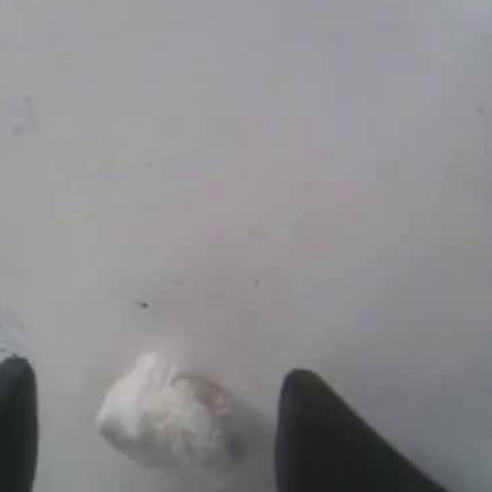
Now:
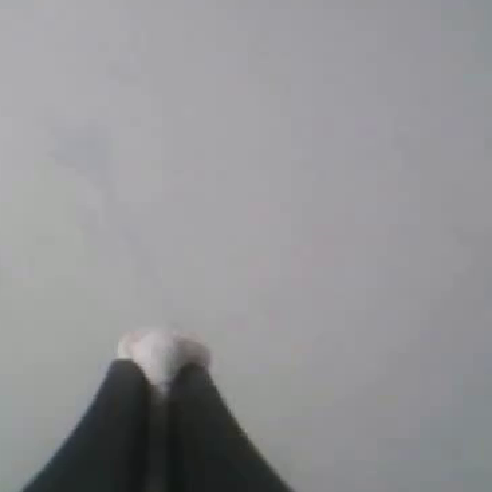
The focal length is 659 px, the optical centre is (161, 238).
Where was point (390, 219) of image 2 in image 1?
[389, 167]
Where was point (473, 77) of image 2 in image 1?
out of view
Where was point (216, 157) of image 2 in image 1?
[97, 49]
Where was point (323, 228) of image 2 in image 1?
[276, 180]
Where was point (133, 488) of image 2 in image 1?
on the gripper
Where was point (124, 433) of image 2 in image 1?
on the gripper
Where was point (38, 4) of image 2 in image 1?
out of view
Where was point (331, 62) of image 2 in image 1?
out of view
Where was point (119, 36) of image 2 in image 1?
out of view
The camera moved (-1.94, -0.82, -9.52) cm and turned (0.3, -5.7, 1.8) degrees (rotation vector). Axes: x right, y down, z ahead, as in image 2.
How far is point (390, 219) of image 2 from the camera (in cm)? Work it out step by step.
Match in image 1: (389, 167)
Lens distortion: small
Corrected for the turn = (389, 167) rotated by (-0.3, 5.7, -1.8) degrees = (463, 159)
Parallax in x = 463 - 390 = 73 px
Pixels from centre = 463 - 161 = 302 px
Depth = (focal length * move right - pixels from centre * move ahead) / parallax = (659 * (-1.94) - 302 * (-9.52)) / 73 = (-1278.46 - (-2875.04)) / 73 = 1596.58 / 73 = 21.9 cm
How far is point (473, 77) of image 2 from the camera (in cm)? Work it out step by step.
Match in image 1: out of view, so can't triangulate
Depth by eye ≈ 20.3 cm
